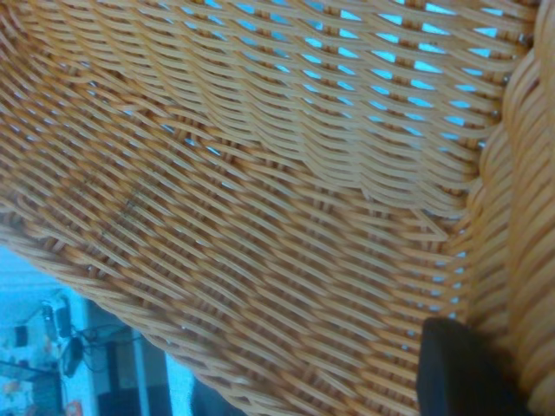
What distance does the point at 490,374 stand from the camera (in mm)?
96

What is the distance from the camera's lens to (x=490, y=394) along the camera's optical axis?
9.0cm

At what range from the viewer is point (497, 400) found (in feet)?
0.29

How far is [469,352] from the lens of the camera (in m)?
0.10

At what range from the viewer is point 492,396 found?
0.293 ft

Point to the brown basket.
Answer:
(260, 191)

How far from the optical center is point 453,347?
10.6 centimetres

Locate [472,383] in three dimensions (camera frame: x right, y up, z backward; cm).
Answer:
(3.5, -3.0, -9.3)

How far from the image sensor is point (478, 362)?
99mm

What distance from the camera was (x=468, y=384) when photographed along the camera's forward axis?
0.09 m
